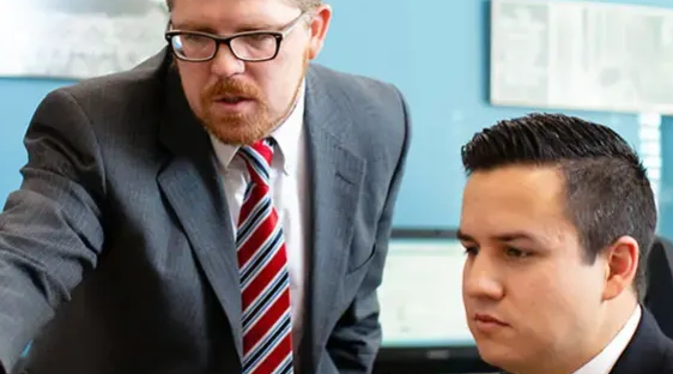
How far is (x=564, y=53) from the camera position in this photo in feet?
9.38

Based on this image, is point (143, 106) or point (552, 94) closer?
point (143, 106)

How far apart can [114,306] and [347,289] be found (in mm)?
343

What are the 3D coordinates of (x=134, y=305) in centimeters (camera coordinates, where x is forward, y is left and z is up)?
(129, 25, -15)

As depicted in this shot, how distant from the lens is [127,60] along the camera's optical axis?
2292 millimetres

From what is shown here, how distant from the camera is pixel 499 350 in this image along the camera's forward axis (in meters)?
1.20

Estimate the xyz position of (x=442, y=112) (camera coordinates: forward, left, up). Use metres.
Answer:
(2.74, -0.27, 0.19)

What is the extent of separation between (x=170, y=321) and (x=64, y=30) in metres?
1.14

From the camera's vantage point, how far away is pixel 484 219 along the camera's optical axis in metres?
1.23

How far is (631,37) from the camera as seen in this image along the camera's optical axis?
297 cm

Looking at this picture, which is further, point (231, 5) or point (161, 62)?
point (161, 62)

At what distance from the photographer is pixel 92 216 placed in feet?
4.10

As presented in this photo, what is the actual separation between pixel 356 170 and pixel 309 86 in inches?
5.6

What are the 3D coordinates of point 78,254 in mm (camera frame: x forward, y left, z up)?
(1193, 301, -79)

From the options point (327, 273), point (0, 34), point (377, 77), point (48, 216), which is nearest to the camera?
point (48, 216)

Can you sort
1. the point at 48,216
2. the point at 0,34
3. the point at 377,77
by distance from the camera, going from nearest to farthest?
1. the point at 48,216
2. the point at 0,34
3. the point at 377,77

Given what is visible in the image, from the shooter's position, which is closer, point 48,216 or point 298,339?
point 48,216

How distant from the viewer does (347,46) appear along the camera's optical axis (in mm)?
2606

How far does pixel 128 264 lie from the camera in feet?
4.22

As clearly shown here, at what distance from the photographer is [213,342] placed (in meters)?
1.31

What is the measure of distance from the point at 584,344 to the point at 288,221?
0.44 metres

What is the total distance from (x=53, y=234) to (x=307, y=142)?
44cm

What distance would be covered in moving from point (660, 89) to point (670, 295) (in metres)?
1.23
